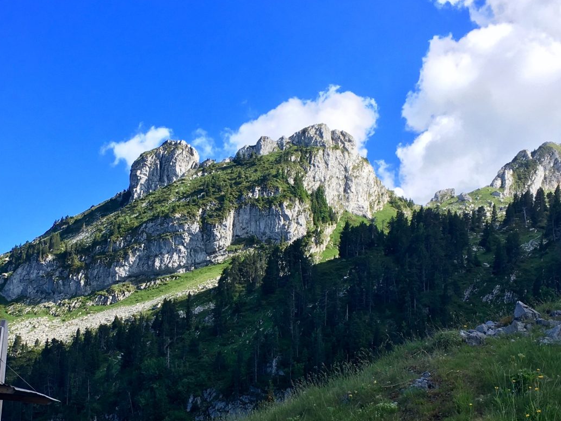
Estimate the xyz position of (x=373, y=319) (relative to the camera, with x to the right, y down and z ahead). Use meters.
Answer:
(8.57, 10.43, 61.99)

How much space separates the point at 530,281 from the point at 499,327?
51902 mm

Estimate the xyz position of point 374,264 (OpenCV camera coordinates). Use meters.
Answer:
(11.06, 6.68, 79.78)

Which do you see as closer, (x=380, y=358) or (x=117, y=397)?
(x=380, y=358)

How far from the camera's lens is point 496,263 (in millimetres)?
71347

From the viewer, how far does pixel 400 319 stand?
6269cm

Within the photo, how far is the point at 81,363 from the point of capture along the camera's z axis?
75.0 meters

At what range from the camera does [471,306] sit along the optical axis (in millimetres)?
61693

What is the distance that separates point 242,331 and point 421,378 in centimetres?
6456

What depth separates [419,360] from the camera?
1302cm

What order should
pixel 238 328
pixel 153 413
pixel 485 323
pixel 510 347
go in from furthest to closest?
pixel 238 328
pixel 153 413
pixel 485 323
pixel 510 347

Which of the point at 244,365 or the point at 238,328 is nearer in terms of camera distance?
the point at 244,365

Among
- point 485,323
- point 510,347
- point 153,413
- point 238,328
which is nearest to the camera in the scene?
point 510,347

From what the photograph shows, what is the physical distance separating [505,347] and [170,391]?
54.4m

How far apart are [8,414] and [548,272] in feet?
198

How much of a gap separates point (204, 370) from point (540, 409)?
59602 mm

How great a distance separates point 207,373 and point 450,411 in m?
57.5

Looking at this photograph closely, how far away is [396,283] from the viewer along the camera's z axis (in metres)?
71.2

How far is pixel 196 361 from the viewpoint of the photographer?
226 ft

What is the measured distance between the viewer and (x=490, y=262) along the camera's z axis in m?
75.2

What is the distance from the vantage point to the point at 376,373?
1321cm

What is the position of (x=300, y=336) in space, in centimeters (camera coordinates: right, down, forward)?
(187, 1254, 6413)
